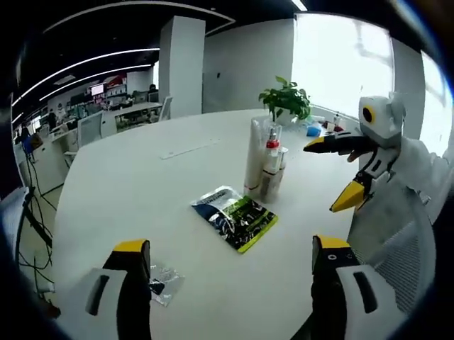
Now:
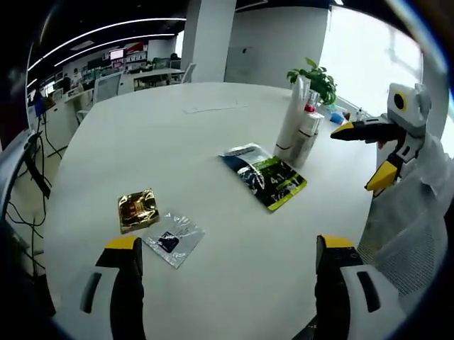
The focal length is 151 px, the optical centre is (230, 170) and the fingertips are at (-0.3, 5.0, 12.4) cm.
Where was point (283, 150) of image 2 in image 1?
[251, 190]
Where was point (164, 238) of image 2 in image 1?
[153, 283]
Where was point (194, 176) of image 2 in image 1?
[171, 228]
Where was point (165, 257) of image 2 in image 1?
[156, 298]
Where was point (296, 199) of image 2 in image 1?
[267, 236]
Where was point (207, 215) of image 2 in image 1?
[185, 263]
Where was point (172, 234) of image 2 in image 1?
[158, 280]
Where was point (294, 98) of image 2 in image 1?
[252, 141]
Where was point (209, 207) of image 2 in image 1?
[186, 256]
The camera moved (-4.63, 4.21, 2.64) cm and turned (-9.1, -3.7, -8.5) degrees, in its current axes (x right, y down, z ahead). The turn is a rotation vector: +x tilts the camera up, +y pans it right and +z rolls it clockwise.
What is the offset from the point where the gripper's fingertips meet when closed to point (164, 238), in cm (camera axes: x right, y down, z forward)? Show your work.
In image 1: (153, 283)
Lens distortion: too large to triangulate
Depth by eye ~ 16.5 cm
Right of the camera ~ -8.3 cm
Down from the camera ~ 8.6 cm
Offset = (right, down, depth) - fingertips = (-8.3, 8.6, 16.5) - (-0.3, 5.0, 12.4) = (-8.0, 3.6, 4.1) cm
Between the fingers? no
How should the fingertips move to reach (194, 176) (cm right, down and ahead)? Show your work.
In image 1: (171, 228)
Lens distortion: too large to triangulate
Depth by eye ~ 25.3 cm
Right of the camera ~ -6.2 cm
Down from the camera ~ 1.0 cm
Offset = (right, down, depth) - fingertips = (-6.2, 1.0, 25.3) - (-0.3, 5.0, 12.4) = (-5.9, -4.0, 12.9) cm
Between the fingers? no
